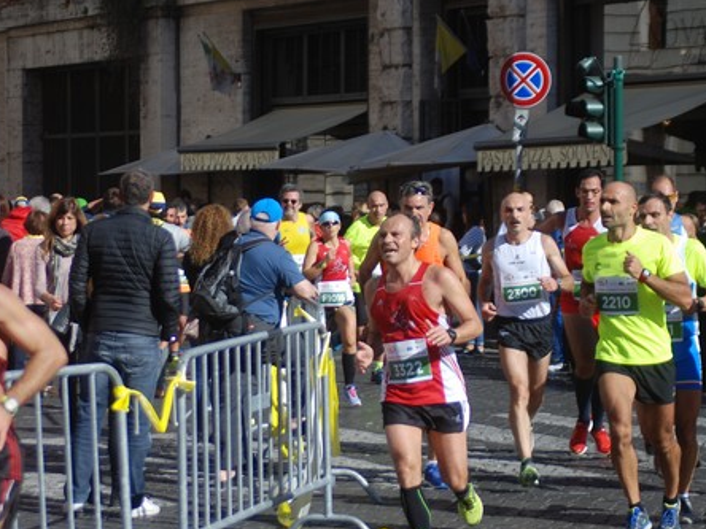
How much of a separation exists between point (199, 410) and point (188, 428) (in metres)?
0.82

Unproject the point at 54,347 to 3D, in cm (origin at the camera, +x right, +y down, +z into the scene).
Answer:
(-100, 28, 608)

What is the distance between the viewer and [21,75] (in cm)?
3298

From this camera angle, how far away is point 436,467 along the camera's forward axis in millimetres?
10616

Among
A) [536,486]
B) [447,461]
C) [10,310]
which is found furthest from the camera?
[536,486]

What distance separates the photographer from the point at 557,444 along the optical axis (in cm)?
1230

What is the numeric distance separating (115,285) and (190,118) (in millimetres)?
20103

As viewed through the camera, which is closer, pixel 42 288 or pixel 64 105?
pixel 42 288

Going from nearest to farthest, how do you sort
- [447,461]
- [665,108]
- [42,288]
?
[447,461], [42,288], [665,108]

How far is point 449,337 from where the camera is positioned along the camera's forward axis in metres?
8.51

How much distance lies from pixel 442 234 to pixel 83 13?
20.1 metres

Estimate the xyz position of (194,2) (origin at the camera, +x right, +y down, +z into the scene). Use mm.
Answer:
(-2553, -4234, 29297)

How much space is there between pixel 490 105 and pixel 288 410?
15.7m

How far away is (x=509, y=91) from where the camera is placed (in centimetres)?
1879

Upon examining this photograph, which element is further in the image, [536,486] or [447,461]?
[536,486]

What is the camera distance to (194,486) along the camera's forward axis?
8.04 metres

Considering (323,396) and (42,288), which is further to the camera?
(42,288)

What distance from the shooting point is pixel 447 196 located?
24.2 metres

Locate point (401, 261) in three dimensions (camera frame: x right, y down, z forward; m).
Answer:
(0.23, -0.02, 8.60)

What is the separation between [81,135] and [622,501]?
2361 cm

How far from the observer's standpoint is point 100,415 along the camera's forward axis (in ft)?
33.9

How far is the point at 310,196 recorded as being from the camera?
27.5 m

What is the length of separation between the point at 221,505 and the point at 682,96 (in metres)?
14.5
